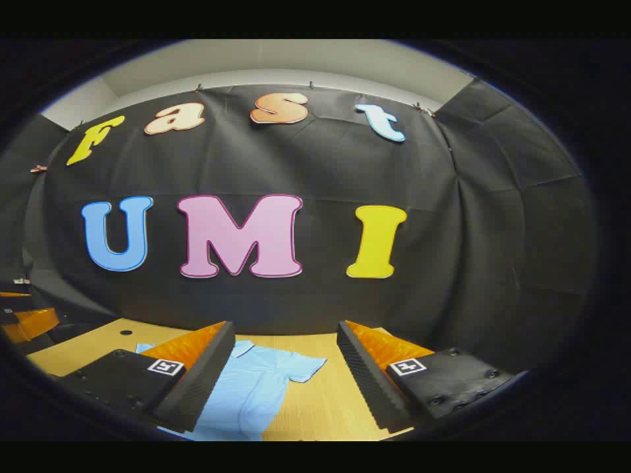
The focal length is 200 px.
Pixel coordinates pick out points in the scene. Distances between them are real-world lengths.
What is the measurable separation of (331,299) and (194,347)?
1.994 ft

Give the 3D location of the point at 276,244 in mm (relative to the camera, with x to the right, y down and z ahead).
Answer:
(-112, 24, 566)

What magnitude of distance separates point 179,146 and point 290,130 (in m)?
0.36

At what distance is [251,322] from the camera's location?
59.6 centimetres

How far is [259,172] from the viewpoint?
0.53m

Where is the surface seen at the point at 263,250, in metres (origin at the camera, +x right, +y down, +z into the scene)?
(-0.148, 0.045, 0.560)

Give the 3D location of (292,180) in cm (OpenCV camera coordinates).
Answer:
(-6.2, -18.4, 55.0)

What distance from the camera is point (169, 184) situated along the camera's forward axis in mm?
455

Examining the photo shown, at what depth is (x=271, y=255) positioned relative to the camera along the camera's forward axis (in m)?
0.57

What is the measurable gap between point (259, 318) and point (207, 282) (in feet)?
0.73

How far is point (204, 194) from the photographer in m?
0.49

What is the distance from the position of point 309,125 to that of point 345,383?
857 millimetres

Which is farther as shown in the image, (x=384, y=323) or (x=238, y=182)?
(x=384, y=323)

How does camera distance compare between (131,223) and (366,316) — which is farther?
(366,316)

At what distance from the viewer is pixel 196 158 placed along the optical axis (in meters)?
0.47

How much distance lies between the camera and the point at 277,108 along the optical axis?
49.8 cm

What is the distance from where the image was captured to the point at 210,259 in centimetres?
52.8

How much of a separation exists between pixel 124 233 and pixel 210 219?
35.2cm

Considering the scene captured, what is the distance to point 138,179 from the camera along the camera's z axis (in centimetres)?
41.8

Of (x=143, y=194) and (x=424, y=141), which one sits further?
(x=424, y=141)

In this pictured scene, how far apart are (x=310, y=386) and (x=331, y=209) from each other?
571mm
